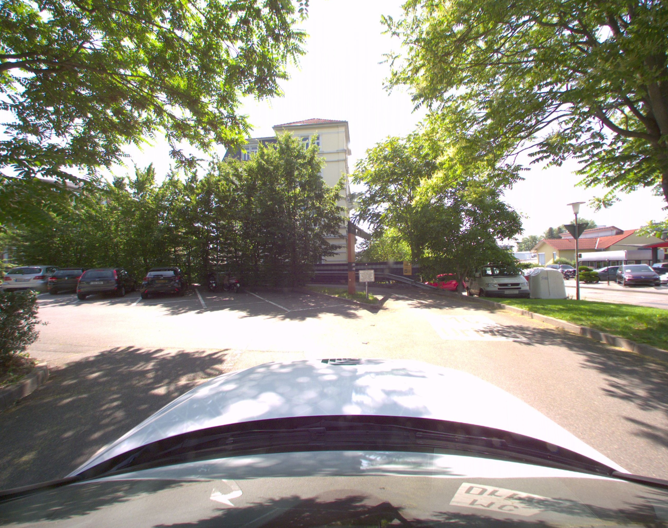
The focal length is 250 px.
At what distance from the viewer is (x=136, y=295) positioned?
536 inches

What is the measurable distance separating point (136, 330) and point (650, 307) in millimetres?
15296

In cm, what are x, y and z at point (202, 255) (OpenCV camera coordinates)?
(-819, -55, 1576)

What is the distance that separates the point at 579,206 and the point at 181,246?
70.9 ft

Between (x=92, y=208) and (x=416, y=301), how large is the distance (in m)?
9.85

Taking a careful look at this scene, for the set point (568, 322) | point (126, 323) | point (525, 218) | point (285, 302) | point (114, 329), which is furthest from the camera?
point (525, 218)

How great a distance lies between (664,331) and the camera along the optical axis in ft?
14.4

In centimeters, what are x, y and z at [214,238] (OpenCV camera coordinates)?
(-691, -145, 1467)

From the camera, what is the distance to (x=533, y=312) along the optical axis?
6673 mm

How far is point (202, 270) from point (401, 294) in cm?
1261

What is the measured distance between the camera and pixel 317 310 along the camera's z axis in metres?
8.66

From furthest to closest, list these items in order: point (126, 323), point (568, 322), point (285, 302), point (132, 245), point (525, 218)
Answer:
point (132, 245) → point (525, 218) → point (285, 302) → point (126, 323) → point (568, 322)

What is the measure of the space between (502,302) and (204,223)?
49.0ft

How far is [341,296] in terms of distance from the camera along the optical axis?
35.2ft

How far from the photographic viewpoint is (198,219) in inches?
559

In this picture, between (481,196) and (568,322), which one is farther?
(481,196)

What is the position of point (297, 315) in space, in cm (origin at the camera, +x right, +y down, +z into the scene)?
(-113, 159, 789)

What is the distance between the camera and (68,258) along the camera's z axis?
1788cm

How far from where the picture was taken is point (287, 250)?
43.9 feet

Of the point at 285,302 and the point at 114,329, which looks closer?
the point at 114,329

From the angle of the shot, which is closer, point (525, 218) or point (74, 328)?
point (74, 328)

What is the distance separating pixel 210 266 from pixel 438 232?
13.9 m

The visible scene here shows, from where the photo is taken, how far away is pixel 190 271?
55.6 feet
